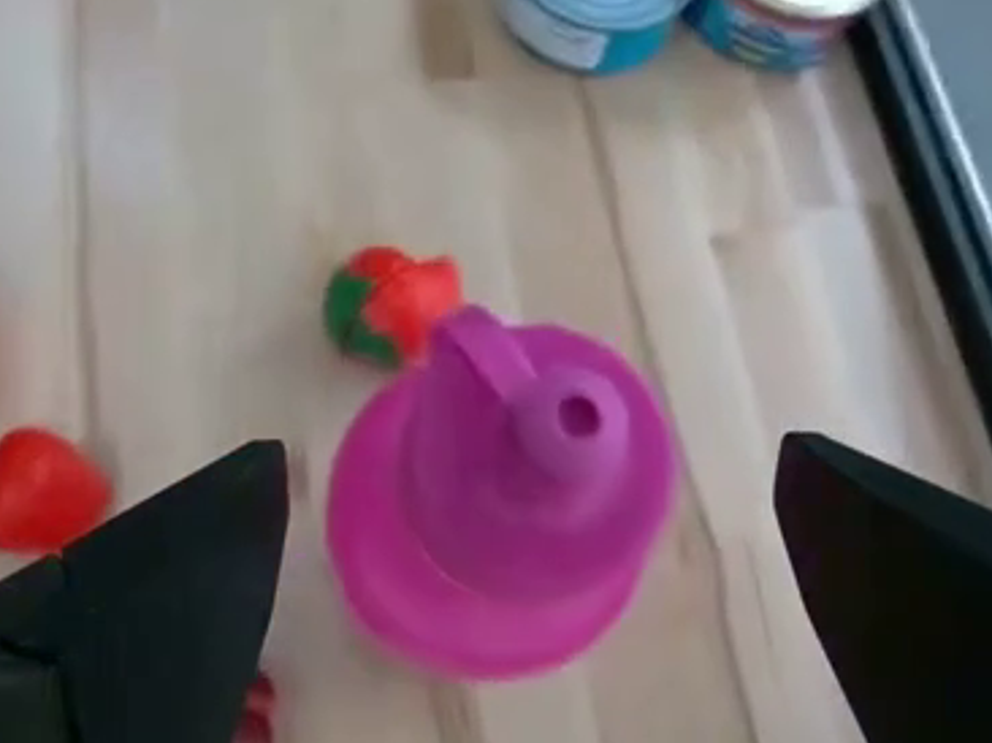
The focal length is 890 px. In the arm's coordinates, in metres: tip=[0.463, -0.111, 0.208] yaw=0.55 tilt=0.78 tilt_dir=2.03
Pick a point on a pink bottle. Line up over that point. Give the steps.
Pink bottle: pixel (502, 492)
Where the gripper would land: (520, 535)
Gap right in the picture ≈ -0.003 m
Gap up in the picture ≈ 0.005 m
Picture right, in the arm's axes = (cos(yaw), sin(yaw)) = (cos(0.55), sin(0.55)) = (0.853, 0.523)
Picture up, in the arm's axes = (-sin(yaw), cos(yaw)) = (-0.523, 0.853)
Move = gap right * picture right + gap up * picture up = -0.003 * (0.853, 0.523) + 0.005 * (-0.523, 0.853) = (-0.005, 0.003) m
Goal = tip + move = (0.463, -0.111) + (-0.005, 0.003) = (0.458, -0.108) m
Distance to move = sqrt((-0.005)^2 + 0.003^2) = 0.006 m
Lined up before the move (within 0.02 m)? 0.006 < 0.02, so yes
